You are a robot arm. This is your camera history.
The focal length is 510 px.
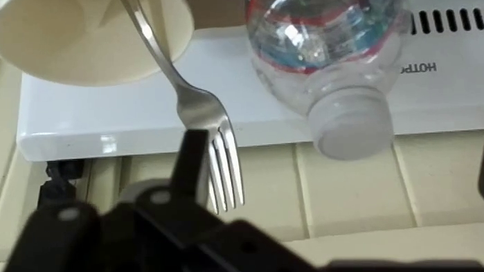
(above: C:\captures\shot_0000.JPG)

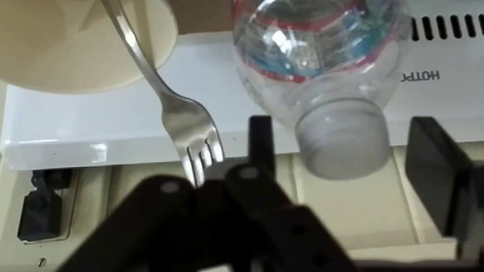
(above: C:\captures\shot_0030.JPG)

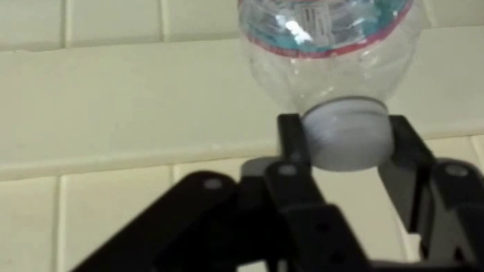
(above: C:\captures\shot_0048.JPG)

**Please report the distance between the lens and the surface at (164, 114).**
0.389 m

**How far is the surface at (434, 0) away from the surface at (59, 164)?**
0.367 m

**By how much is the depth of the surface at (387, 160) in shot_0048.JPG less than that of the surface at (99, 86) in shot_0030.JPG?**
0.093 m

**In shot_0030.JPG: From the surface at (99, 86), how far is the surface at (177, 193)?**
0.151 m

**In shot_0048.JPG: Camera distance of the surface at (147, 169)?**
0.382 m

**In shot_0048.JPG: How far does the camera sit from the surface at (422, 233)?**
0.135 m

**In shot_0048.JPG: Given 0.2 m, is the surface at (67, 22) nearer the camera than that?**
no

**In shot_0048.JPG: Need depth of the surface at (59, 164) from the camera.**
0.367 m

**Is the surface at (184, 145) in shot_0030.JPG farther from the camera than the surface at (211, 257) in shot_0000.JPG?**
yes

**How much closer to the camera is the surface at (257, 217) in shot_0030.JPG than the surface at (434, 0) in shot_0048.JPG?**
0.375 m

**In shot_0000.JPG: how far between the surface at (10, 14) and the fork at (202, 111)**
0.098 m

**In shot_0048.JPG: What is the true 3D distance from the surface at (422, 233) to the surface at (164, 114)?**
0.278 m

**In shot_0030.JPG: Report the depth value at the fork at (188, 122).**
0.243 m

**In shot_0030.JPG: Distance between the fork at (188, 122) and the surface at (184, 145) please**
0.011 m

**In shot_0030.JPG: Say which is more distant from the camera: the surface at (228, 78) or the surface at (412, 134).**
the surface at (228, 78)

